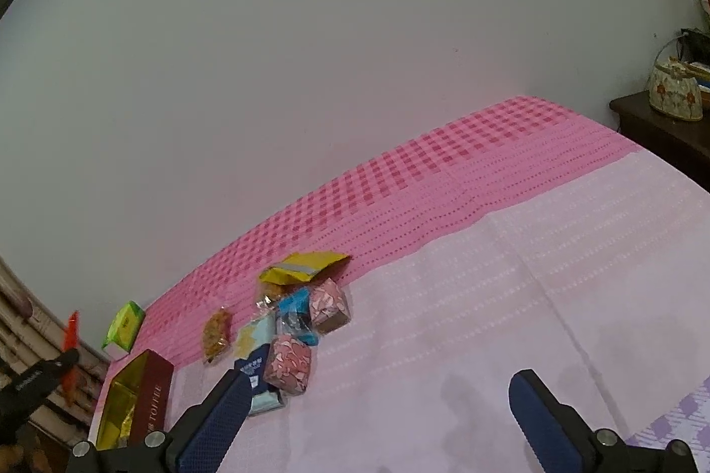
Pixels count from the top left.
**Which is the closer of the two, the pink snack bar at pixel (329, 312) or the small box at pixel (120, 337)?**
pink snack bar

